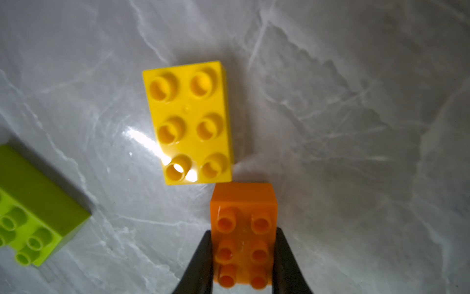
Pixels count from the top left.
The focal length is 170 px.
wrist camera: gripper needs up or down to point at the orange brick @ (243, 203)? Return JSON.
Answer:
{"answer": "up"}
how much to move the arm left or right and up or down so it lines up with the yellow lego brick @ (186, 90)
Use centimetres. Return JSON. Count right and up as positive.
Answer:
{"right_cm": -1.9, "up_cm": 7.7}
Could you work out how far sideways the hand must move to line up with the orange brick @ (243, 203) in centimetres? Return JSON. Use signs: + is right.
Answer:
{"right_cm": 0.4}
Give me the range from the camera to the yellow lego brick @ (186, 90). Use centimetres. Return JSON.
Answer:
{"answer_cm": 6.6}
